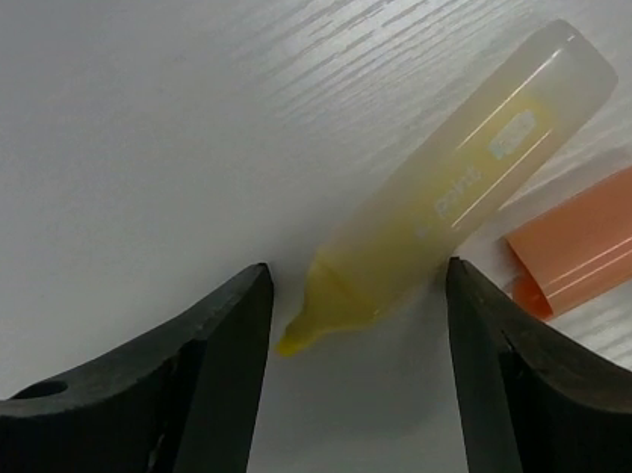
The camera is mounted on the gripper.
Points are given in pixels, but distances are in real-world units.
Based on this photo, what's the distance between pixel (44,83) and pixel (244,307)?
about 79 mm

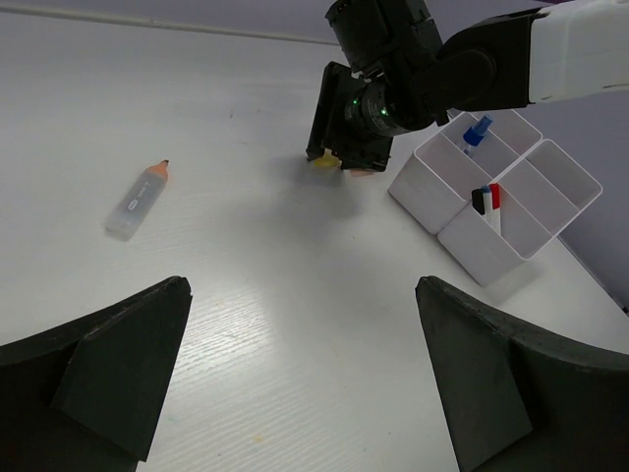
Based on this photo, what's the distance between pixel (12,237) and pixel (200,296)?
about 152 mm

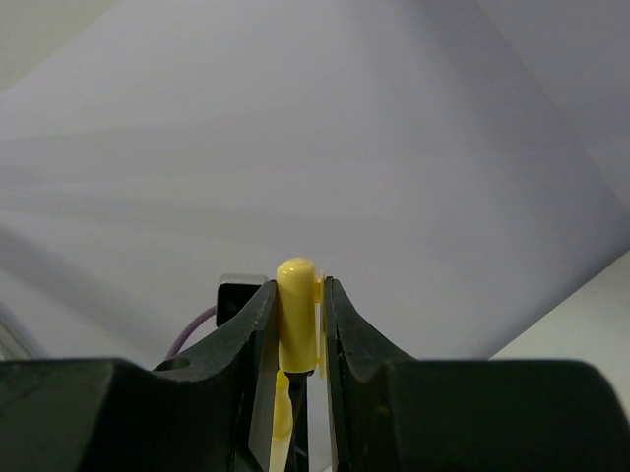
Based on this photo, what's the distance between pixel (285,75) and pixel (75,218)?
about 444 mm

